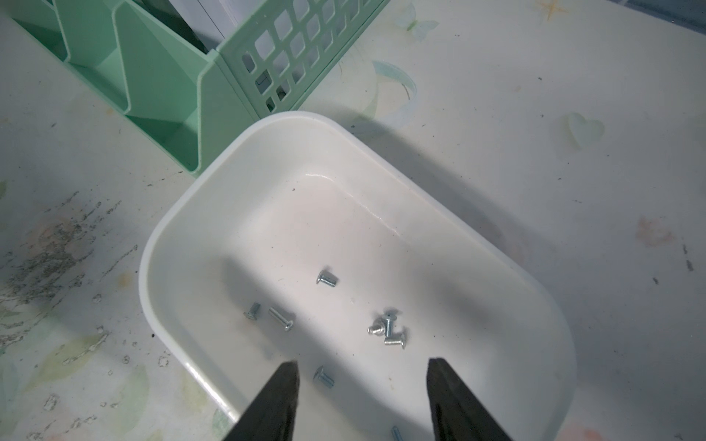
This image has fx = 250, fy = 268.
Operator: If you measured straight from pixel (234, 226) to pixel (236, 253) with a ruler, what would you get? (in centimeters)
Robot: 2.3 cm
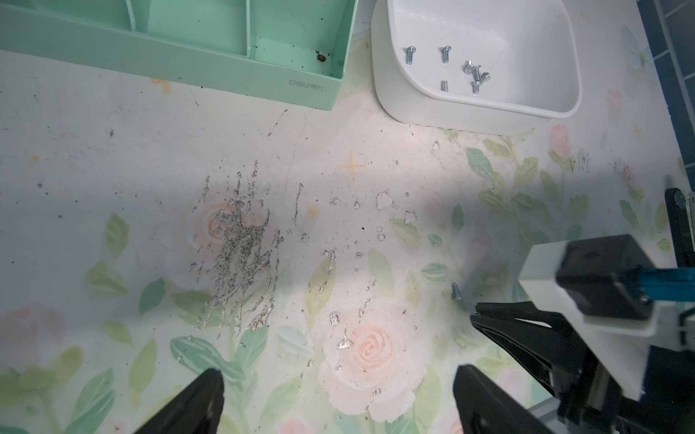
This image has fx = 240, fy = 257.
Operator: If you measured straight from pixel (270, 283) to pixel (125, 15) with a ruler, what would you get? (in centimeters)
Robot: 22.7 cm
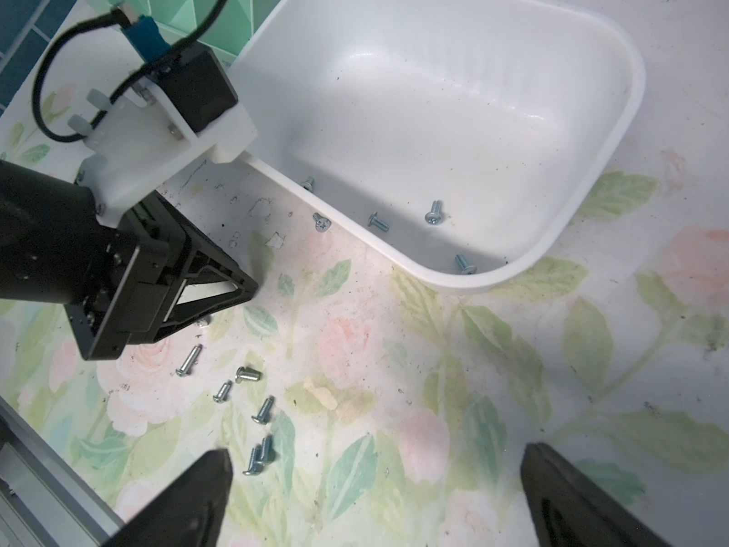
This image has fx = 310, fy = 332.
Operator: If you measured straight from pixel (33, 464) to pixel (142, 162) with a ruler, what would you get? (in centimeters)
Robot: 29.7 cm
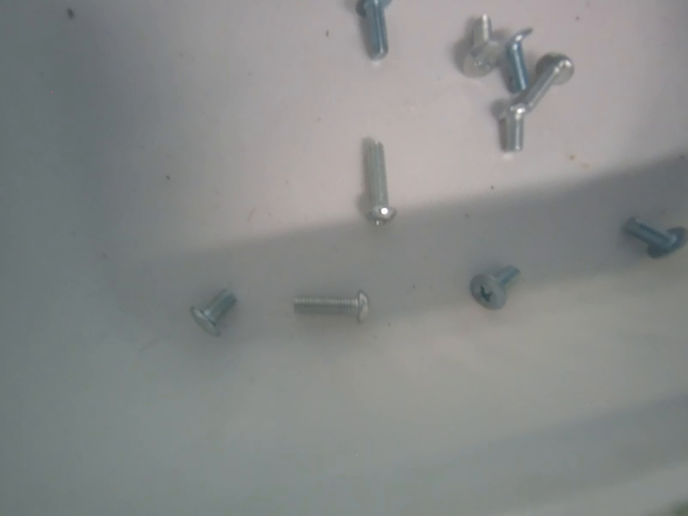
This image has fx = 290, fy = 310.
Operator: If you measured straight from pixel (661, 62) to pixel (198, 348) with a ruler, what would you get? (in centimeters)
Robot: 20.0 cm
